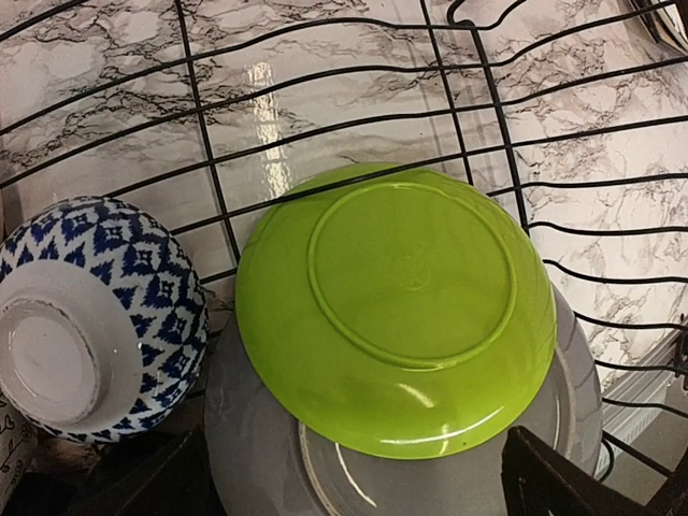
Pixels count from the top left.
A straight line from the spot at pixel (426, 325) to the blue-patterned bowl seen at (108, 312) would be 114mm long.
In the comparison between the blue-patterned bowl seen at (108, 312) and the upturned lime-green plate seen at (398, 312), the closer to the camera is the blue-patterned bowl.
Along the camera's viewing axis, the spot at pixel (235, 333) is 148mm out.
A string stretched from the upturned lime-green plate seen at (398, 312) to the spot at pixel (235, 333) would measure 69mm.
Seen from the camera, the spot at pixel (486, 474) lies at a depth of 123mm.
